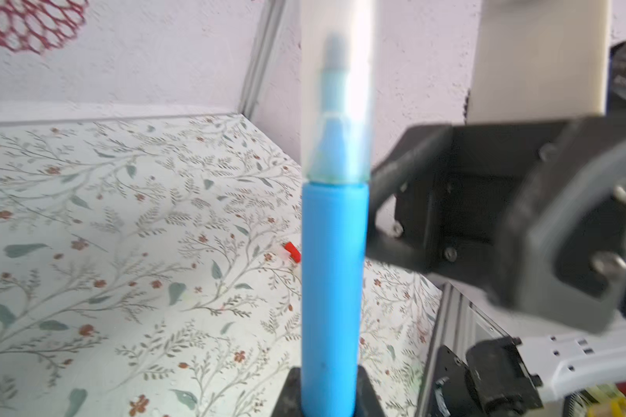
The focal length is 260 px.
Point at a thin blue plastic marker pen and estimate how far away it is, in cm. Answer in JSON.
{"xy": [337, 21], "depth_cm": 4.6}
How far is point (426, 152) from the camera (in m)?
0.11
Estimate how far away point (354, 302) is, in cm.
6.3
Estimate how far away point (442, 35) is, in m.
0.52
